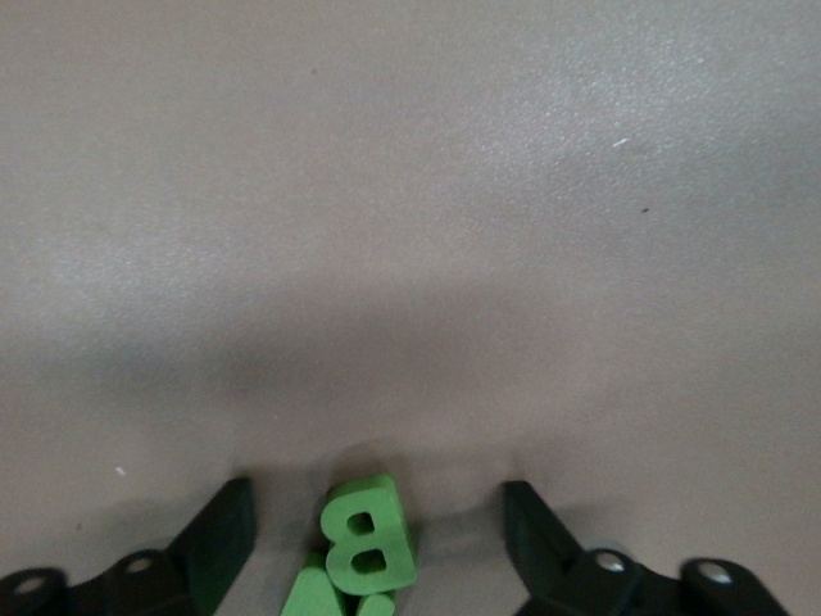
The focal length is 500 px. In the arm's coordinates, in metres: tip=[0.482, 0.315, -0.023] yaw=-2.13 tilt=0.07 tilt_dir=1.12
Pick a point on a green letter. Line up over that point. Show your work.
Green letter: pixel (368, 561)
Where the gripper would land: (380, 490)
Gap right in the picture: about 0.000 m
Gap up in the picture: about -0.008 m
Picture right, in the arm's axes = (cos(yaw), sin(yaw)) = (cos(-2.13), sin(-2.13)) = (-0.531, -0.848)
Picture up, in the arm's axes = (-sin(yaw), cos(yaw)) = (0.848, -0.531)
Move = gap right * picture right + gap up * picture up = 0.000 * (-0.531, -0.848) + (-0.008) * (0.848, -0.531) = (-0.007, 0.004) m
Goal = tip + move = (0.482, 0.315) + (-0.007, 0.004) = (0.475, 0.319) m
Distance to move = sqrt((-0.007)^2 + 0.004^2) = 0.008 m
Lined up to begin with (within 0.02 m)? 0.008 < 0.02, so yes
